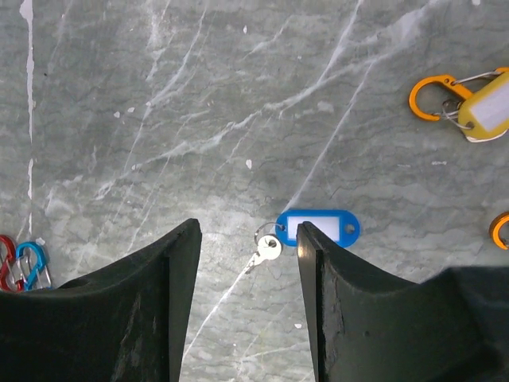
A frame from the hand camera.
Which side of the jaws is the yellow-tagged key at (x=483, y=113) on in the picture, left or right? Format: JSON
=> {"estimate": "right"}
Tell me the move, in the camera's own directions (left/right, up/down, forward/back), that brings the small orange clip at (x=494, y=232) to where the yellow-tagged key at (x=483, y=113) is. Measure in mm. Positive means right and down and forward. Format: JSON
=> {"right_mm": -15, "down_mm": -58, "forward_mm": -12}
